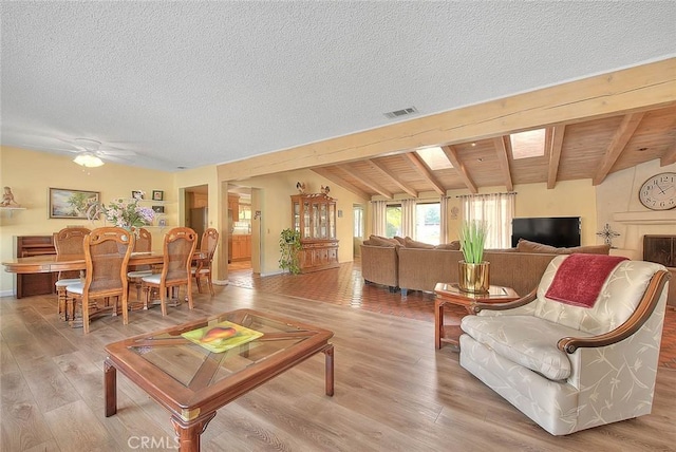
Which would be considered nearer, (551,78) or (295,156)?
(551,78)

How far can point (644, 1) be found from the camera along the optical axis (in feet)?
5.31

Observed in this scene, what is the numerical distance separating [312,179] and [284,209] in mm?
1369

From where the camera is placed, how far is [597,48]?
2021 mm

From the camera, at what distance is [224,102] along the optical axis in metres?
2.97

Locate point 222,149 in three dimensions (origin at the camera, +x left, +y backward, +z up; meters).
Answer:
(1.90, -4.69, 1.26)

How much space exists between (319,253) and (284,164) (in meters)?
3.38

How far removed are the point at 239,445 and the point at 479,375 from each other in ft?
5.09

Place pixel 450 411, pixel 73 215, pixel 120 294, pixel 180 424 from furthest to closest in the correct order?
pixel 73 215, pixel 120 294, pixel 450 411, pixel 180 424

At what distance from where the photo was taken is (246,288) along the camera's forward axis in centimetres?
511

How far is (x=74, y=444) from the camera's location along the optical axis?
140 centimetres

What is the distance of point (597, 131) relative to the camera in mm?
4699

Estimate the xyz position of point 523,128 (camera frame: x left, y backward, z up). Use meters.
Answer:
(-1.77, -2.72, 0.93)

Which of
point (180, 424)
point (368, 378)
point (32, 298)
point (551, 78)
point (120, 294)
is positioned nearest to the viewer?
point (180, 424)

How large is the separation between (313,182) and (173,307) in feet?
16.7

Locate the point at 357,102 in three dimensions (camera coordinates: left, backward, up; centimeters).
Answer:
(-20, -296, 128)

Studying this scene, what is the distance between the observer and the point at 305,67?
2289 millimetres

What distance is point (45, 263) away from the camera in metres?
2.75

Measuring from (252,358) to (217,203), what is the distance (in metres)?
4.77

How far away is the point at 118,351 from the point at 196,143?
11.8 ft

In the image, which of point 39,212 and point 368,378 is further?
point 39,212

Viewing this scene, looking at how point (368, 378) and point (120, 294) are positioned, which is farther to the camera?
point (120, 294)

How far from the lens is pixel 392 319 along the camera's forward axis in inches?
133
